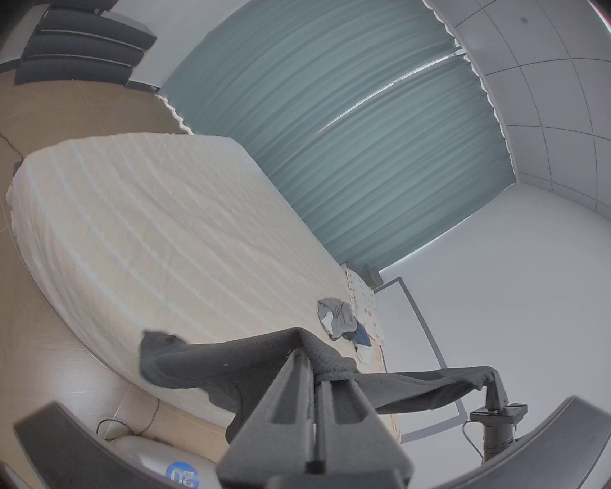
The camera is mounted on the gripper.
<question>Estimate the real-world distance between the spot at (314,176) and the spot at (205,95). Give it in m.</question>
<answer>Close to 1.428 metres.</answer>
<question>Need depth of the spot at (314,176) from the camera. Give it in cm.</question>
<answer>Depth: 177.0 centimetres.</answer>
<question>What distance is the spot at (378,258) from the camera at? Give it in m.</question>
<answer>I'd say 2.128 metres.</answer>
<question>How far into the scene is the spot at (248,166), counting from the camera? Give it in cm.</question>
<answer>Roughly 129.8 centimetres.</answer>
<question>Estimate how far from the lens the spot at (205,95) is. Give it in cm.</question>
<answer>About 146.3 centimetres from the camera.</answer>
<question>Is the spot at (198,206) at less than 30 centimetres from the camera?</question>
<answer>no</answer>
